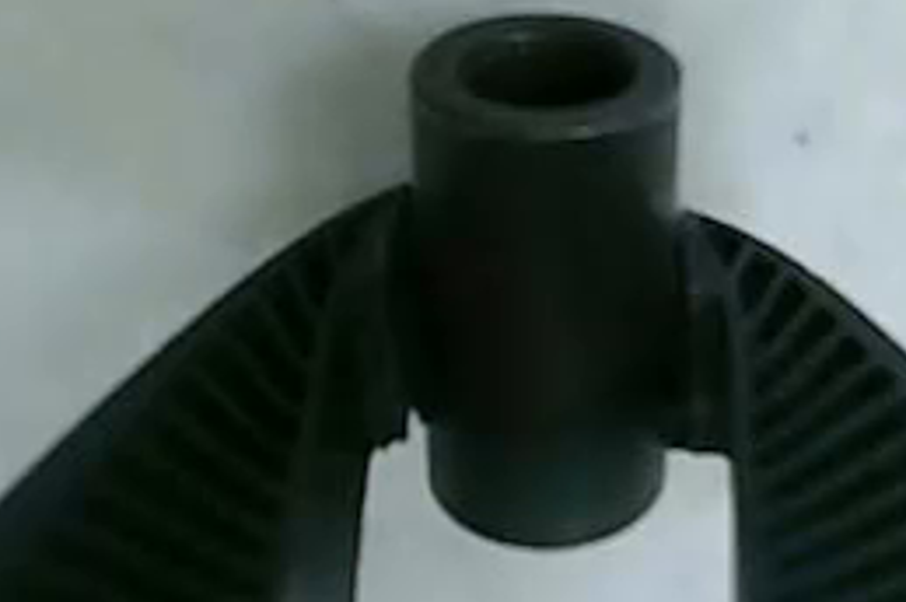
From where the picture was taken, the black held sleeve is about 4 in away.
